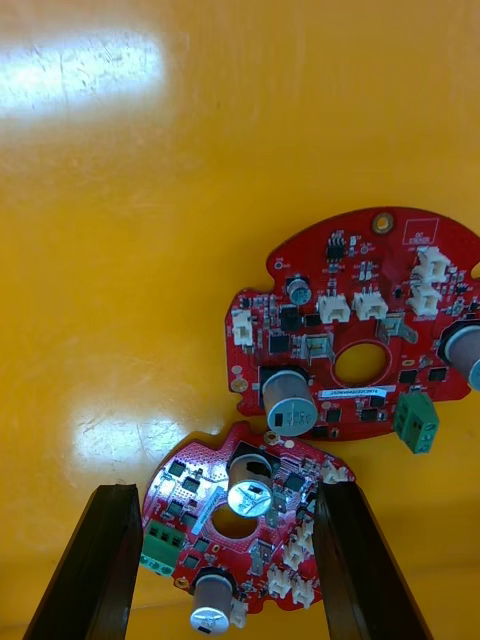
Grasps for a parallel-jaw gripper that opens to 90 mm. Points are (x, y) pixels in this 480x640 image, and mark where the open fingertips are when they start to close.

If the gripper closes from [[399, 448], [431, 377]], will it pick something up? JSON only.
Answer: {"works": true}

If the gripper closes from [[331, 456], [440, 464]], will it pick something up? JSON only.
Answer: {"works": false, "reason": "misses"}

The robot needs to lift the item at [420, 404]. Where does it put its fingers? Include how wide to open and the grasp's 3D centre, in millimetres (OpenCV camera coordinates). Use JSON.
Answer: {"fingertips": [[372, 415], [454, 415]], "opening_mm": 31, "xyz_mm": [67, 38, 142]}

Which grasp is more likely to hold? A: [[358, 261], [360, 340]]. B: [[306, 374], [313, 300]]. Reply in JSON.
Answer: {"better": "A", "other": "blocked"}

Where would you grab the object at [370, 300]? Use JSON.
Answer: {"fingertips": [[344, 342], [352, 260]]}

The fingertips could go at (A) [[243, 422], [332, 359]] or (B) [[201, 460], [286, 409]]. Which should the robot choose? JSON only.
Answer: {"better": "A", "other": "finger_hits_object"}

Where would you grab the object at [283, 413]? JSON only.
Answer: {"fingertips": [[231, 402], [342, 376]]}

